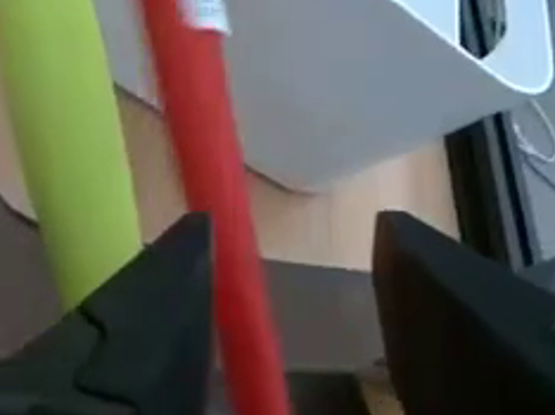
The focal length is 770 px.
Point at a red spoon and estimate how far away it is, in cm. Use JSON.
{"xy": [219, 155], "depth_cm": 13.2}
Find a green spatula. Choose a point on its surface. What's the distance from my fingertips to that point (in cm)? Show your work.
Where the fingertips would meet: at (290, 244), depth ≈ 10.9 cm
Green spatula: at (60, 84), depth ≈ 12.2 cm
Ahead = object depth - fingertip depth = 12.2 - 10.9 = 1.3 cm
Right of the fingertips ≈ -3.5 cm
Down from the fingertips ≈ -2.3 cm
Distance = sqrt(ahead^2 + right^2 + down^2) = sqrt(1.3^2 + (-3.5)^2 + (-2.3)^2) = 4.4 cm
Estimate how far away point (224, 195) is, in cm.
13.0
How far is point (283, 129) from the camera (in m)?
0.224
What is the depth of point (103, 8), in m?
0.202
